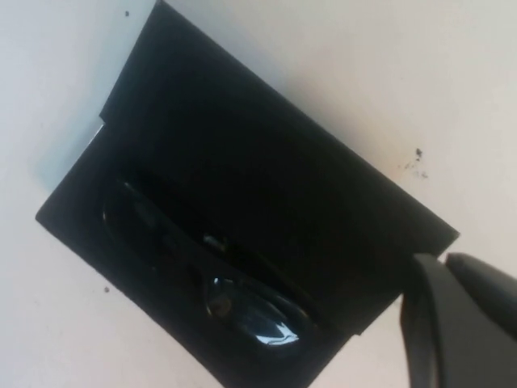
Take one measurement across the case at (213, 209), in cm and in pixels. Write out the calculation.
Real span ≈ 17.4 cm
Edges: (103, 123), (365, 328)
Apparent span = sqrt((365 - 103)^2 + (328 - 123)^2) = 333 px
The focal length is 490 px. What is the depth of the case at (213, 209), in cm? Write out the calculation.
Depth = focal length * real span / apparent span = 490 * 17.4 / 333 = 25.6 cm
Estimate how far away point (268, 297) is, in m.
0.248
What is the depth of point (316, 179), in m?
0.238
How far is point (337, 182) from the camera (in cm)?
23.5
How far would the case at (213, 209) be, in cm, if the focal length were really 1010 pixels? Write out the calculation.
Depth = focal length * real span / apparent span = 1010 * 17.4 / 333 = 52.8 cm
